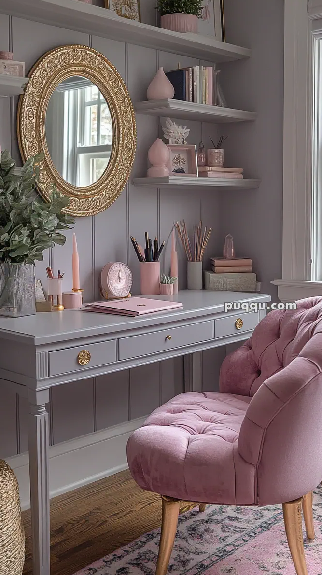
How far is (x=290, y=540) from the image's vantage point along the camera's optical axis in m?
1.92

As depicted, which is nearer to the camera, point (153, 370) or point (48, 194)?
point (48, 194)

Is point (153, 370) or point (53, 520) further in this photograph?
point (153, 370)

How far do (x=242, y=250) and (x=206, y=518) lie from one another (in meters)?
1.43

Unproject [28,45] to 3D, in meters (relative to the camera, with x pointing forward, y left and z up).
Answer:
(2.48, 0.52, 0.94)

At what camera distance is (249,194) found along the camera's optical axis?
10.7 feet

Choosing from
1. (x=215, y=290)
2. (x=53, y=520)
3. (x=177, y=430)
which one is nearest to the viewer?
(x=177, y=430)

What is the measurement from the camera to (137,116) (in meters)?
2.94

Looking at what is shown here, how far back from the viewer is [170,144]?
117 inches

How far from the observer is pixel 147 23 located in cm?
294

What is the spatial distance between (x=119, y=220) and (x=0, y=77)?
2.97 feet

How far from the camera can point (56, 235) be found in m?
2.37

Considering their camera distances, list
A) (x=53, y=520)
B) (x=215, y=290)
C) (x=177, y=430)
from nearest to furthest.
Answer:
(x=177, y=430)
(x=53, y=520)
(x=215, y=290)

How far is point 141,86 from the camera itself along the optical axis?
2.93 meters

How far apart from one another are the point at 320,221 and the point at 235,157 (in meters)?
0.61

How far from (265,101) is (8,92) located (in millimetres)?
1410

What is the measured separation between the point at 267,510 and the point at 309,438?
805 millimetres

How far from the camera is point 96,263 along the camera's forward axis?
2.80 m

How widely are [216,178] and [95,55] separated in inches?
30.8

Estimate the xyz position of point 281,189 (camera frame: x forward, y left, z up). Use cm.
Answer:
(313, -60, 49)

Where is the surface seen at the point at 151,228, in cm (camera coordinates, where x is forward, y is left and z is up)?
(304, 4, 28)

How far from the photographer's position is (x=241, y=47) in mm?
3236

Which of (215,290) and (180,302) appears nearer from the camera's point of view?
(180,302)
